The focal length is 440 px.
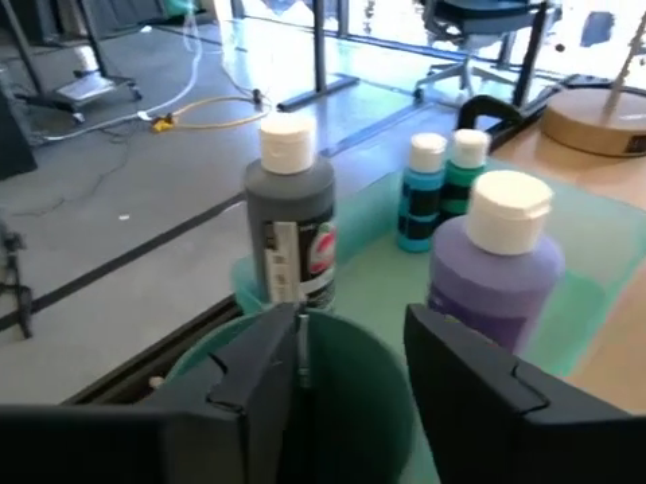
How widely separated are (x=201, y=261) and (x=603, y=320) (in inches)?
58.70

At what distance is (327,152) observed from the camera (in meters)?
2.333

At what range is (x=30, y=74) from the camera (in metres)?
2.583

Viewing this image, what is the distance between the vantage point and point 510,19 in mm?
2454

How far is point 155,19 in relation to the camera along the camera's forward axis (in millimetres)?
4583

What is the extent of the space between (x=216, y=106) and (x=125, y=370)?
2825 millimetres

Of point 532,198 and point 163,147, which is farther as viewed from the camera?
point 163,147

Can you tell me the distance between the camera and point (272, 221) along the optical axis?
0.221 metres

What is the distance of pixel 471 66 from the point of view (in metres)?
2.992

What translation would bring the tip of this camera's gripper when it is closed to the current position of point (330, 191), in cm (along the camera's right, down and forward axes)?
(-0.3, -4.6, 11.8)

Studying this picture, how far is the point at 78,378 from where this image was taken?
1246 mm

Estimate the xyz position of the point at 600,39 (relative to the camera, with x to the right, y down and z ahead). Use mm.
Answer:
(1319, -963, 2105)

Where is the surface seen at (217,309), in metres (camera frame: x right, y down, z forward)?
(-0.076, 0.049, 0.311)

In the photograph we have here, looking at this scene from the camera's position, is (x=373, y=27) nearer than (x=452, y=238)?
No

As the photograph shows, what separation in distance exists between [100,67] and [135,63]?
699 mm

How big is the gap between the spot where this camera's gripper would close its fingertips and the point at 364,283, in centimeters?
25.2

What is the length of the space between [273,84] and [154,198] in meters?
1.575

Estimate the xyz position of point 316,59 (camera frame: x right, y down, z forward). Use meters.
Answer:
(-0.044, -1.221, 2.922)

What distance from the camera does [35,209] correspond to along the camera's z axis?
1.942 meters

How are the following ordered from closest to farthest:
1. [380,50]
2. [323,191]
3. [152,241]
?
[323,191] → [152,241] → [380,50]

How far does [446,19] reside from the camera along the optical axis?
8.588 ft

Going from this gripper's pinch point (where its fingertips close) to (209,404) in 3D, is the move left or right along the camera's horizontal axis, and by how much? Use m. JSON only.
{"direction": "left", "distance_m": 0.022}

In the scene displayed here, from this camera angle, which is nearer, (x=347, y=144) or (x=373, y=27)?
(x=347, y=144)

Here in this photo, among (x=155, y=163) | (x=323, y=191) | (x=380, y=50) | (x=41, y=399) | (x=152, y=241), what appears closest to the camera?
(x=323, y=191)

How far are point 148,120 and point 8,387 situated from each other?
187.7 cm

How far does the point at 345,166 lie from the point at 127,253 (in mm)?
1126

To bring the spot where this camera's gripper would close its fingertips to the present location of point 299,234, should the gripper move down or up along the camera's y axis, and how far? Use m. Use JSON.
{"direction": "up", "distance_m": 0.024}
